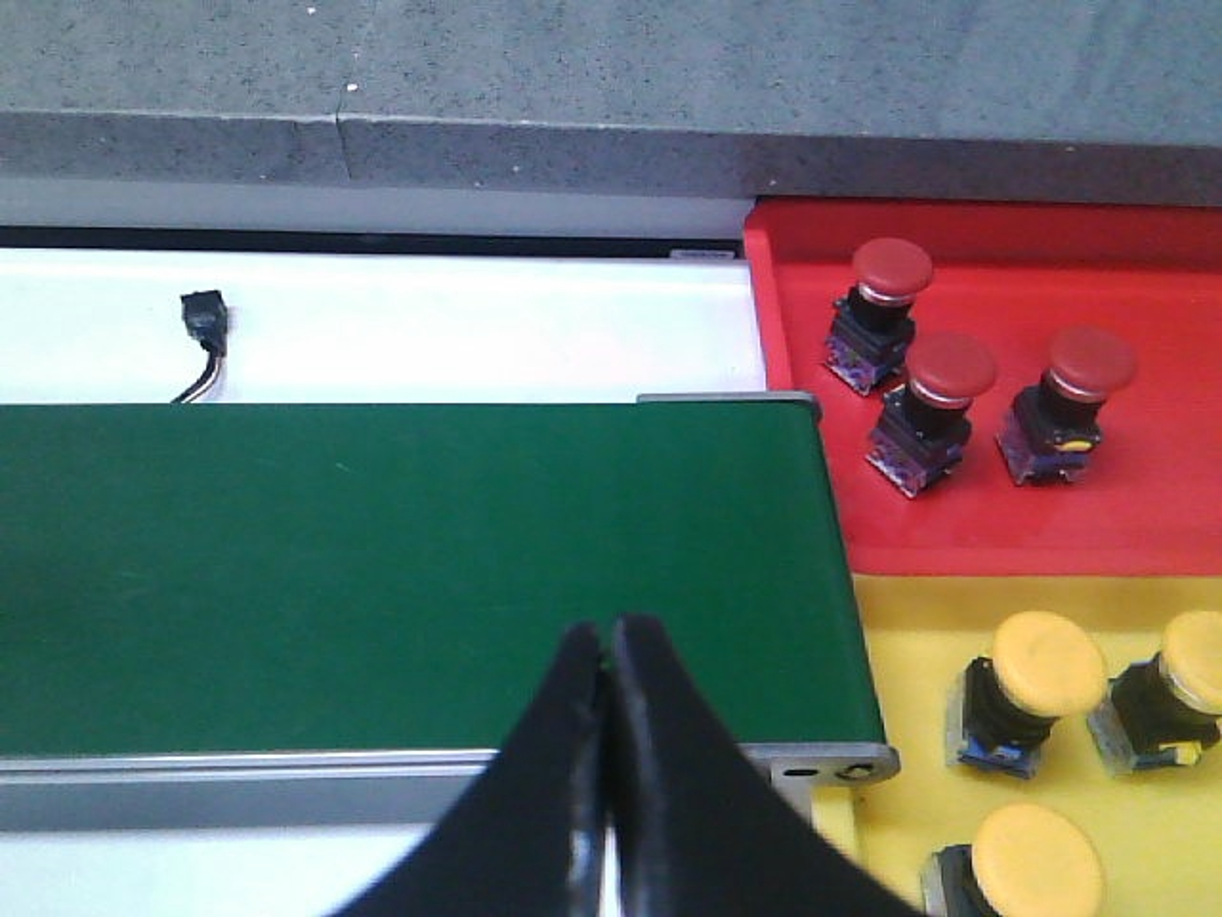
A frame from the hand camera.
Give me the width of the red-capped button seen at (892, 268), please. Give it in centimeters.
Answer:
About 3.6cm.
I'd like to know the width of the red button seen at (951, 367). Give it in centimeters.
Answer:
About 3.6cm.
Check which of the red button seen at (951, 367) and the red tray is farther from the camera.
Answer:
The red tray.
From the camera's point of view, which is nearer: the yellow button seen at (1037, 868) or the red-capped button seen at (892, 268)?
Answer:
The yellow button.
